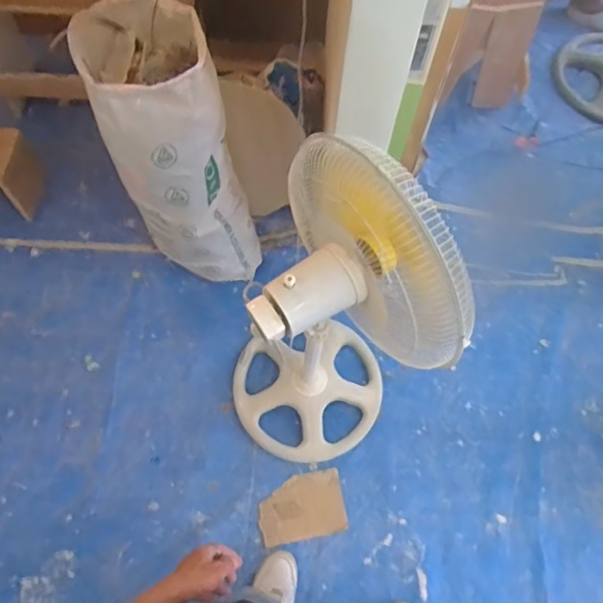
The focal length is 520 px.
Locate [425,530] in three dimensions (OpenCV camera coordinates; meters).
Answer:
(0.327, 0.606, 1.371)

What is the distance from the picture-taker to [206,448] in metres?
1.408

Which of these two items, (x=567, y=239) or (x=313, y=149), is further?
(x=567, y=239)

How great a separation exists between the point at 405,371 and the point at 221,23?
1.426 metres

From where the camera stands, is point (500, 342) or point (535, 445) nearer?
point (535, 445)

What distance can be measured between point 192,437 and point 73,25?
1062 millimetres

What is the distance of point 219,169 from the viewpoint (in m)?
1.304

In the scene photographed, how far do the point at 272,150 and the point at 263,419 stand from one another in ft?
2.703

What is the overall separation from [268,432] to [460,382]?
1.958ft

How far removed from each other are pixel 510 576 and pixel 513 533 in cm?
10.2

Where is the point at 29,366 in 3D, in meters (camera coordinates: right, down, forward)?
(-0.776, 0.185, 1.474)

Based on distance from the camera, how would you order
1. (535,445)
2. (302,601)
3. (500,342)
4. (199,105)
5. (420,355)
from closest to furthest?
(420,355), (199,105), (302,601), (535,445), (500,342)

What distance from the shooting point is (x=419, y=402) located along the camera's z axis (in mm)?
1507

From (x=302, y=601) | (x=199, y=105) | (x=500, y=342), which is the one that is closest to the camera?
(x=199, y=105)

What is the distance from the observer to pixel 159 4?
4.114 ft

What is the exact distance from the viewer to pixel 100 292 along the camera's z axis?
1.673 meters

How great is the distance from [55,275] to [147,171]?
27.26 inches

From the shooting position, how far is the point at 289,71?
1.603 m

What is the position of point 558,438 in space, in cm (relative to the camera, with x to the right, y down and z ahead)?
(72.1, 38.5, 145.3)

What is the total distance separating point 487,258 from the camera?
5.629 feet

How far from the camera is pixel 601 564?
1.318 m

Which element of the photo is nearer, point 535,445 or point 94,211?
point 535,445

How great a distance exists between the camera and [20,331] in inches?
58.87
